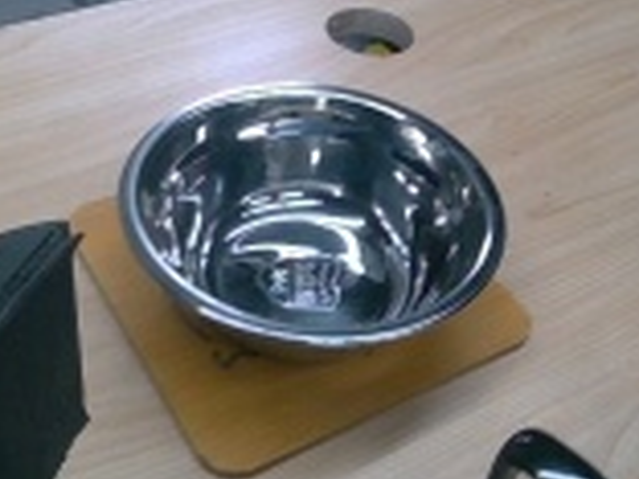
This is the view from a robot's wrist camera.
I'd like the distance from the camera to the spot at <444, 370>.
Answer: The camera is 323 millimeters from the spot at <444, 370>.
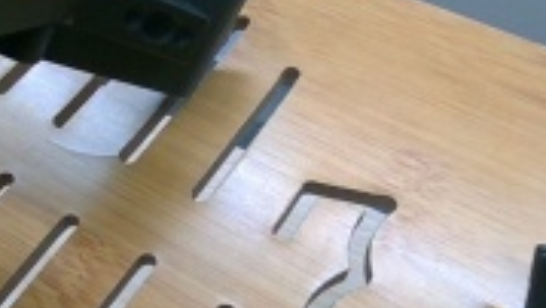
I'd like the distance from the camera to the spot at <68, 294>.
Answer: The camera is 90 millimeters from the spot at <68, 294>.
